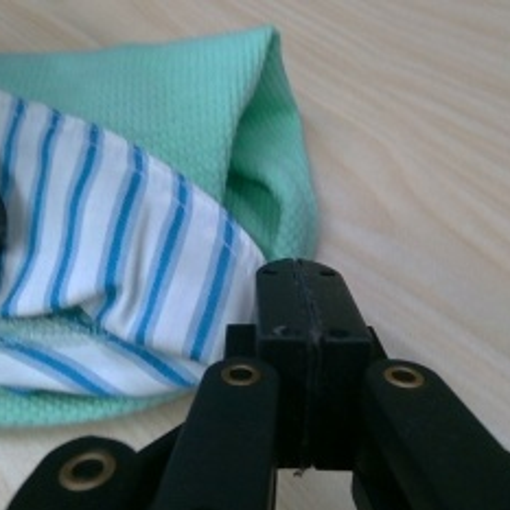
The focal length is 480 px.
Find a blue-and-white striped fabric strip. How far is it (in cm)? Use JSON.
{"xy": [95, 314], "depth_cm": 12.0}
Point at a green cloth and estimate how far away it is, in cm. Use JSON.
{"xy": [191, 95], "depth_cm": 14.3}
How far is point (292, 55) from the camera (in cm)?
20.1
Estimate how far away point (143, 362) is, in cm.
12.1
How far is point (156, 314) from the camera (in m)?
0.116
